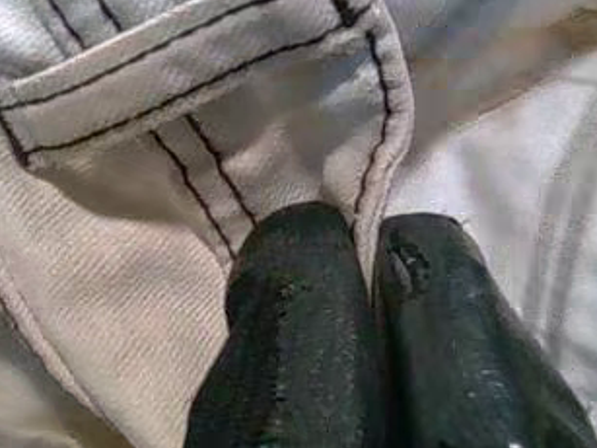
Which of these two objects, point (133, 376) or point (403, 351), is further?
point (133, 376)

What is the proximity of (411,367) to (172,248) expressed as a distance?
5.2 centimetres

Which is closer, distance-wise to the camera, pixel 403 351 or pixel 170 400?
pixel 403 351

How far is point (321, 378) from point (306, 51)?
0.158 feet

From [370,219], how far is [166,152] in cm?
3.3

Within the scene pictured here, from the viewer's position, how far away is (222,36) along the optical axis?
0.318 feet

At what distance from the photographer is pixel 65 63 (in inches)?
3.96

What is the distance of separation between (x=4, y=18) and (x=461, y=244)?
6.8 centimetres

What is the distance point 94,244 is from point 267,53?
3.6 cm

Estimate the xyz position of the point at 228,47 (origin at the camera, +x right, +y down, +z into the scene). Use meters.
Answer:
(-0.009, -0.022, 0.098)

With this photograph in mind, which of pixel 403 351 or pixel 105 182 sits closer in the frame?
pixel 403 351

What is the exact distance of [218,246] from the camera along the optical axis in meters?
0.11

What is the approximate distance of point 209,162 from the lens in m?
0.11

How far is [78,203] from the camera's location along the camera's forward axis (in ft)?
0.36

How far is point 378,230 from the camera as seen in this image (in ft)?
0.29

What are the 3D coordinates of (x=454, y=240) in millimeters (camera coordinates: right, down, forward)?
(16, 2, 81)

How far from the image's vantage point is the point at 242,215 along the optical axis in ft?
0.37

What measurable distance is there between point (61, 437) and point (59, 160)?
43 mm

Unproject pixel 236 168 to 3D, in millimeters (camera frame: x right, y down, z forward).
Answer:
(-9, -8, 109)

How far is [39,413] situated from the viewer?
120 mm

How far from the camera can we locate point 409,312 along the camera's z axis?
7.3cm
